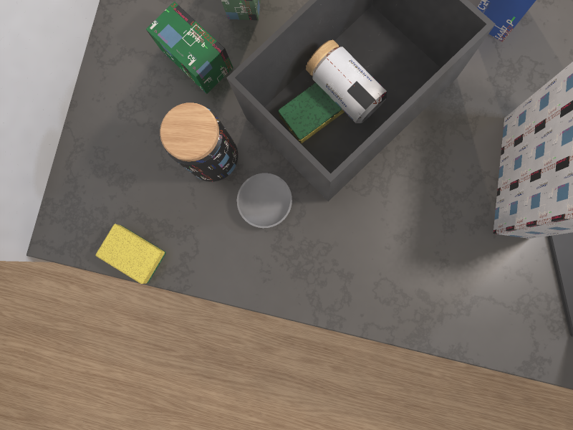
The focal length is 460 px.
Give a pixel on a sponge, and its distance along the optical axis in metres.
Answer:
[130, 254], 0.745 metres

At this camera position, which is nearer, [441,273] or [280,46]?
[280,46]

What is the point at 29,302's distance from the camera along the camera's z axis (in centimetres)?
148.4

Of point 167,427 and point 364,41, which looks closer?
point 364,41

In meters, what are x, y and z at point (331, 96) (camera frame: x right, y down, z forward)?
(0.070, -0.185, 0.714)

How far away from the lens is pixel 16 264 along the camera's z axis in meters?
1.502

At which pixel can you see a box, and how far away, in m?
(190,47), 0.733 m

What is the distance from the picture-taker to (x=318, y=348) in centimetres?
140.1

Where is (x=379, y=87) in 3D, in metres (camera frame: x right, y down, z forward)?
(0.141, -0.193, 0.692)

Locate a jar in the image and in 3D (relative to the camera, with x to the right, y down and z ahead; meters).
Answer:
[198, 142], at (-0.121, -0.100, 0.631)

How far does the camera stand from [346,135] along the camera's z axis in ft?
2.517

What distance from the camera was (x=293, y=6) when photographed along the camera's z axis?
80.5 centimetres

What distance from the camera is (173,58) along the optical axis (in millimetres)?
761

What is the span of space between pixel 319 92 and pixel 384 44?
14.7 cm

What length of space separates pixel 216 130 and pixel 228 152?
0.074 metres

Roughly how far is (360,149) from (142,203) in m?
0.395

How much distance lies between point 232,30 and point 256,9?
0.059m

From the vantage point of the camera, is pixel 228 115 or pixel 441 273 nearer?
pixel 441 273

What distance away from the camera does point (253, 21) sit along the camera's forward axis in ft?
2.646

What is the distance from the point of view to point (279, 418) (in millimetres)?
1385
